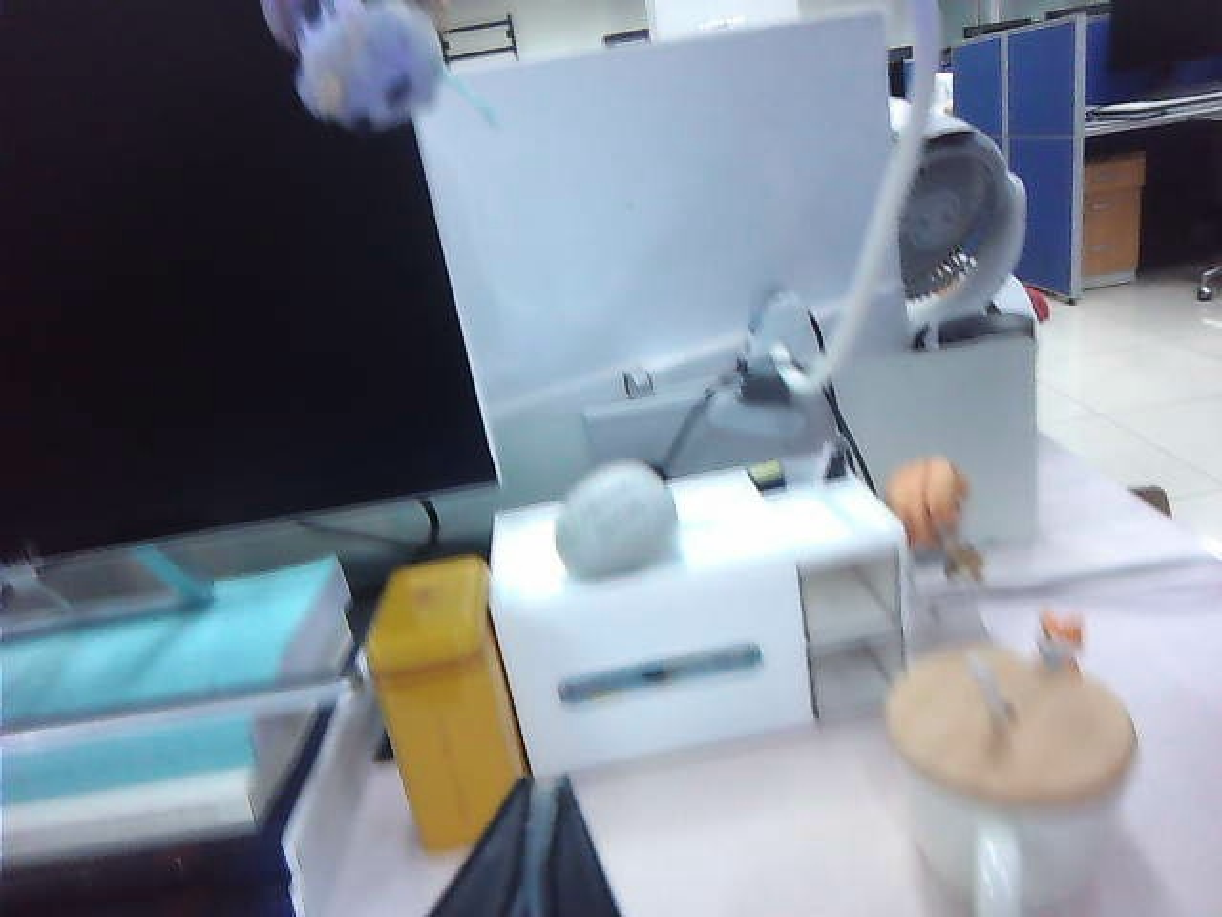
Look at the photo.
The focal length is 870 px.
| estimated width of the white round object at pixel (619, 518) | 71 mm |
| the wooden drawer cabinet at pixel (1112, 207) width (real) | 299 mm |
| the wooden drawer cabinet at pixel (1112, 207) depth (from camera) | 4228 mm |
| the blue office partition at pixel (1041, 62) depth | 4107 mm |
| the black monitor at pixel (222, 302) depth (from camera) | 435 mm |
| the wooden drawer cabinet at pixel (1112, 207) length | 598 mm |
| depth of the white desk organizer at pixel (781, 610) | 495 mm |
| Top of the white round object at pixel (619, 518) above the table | 170 mm |
